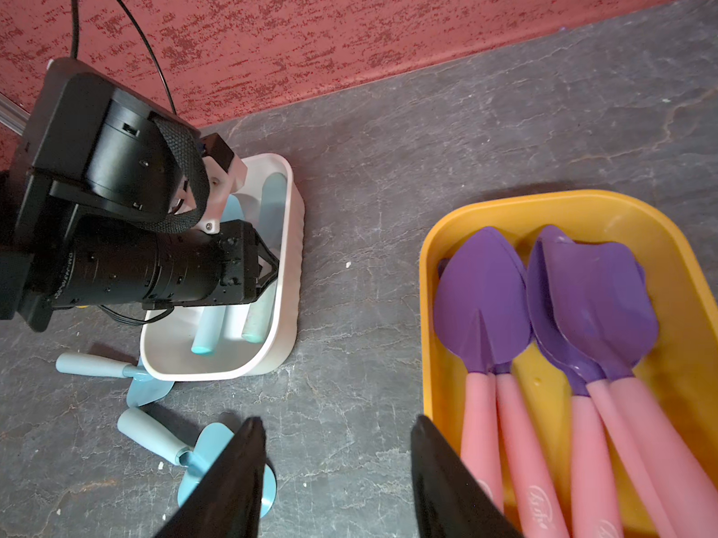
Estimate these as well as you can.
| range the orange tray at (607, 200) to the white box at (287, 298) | 10.6 inches |
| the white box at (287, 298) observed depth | 11.7 inches |
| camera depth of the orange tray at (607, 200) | 9.2 inches |
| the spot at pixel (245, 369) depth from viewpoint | 9.9 inches |
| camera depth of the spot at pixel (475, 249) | 10.5 inches |
